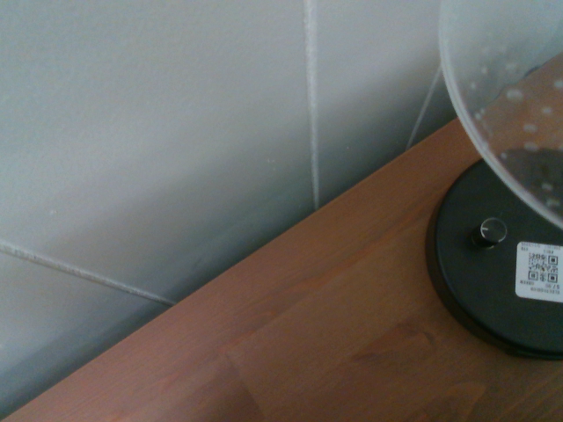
Q1. Checking: how far is the spot at (433, 266) from the spot at (353, 381) (cm)?
A1. Approx. 8.4 cm.

Q2. Checking: how far is the spot at (391, 247) from the spot at (348, 355) (cm)?
A2. Approx. 7.3 cm.

Q3. Checking: how far is the spot at (189, 192) from the spot at (296, 321) (cm)?
A3. Approx. 11.0 cm.

